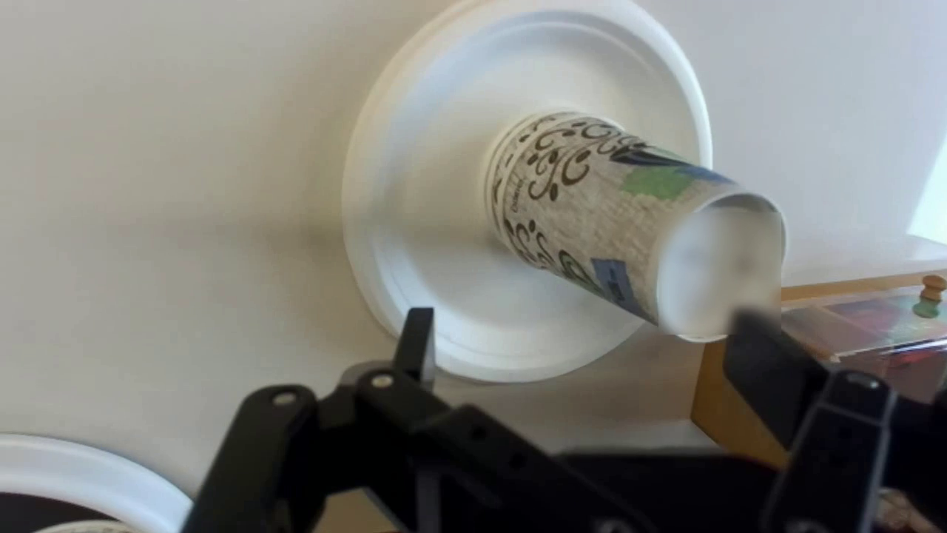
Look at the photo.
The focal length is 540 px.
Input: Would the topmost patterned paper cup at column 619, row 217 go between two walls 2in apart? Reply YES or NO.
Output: NO
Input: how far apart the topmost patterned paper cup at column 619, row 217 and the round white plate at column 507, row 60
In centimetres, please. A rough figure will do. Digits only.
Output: 12
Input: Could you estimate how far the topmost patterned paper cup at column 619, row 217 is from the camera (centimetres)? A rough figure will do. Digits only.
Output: 21
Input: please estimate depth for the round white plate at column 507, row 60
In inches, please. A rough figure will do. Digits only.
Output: 11
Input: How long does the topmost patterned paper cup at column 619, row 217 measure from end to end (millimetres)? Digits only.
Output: 155
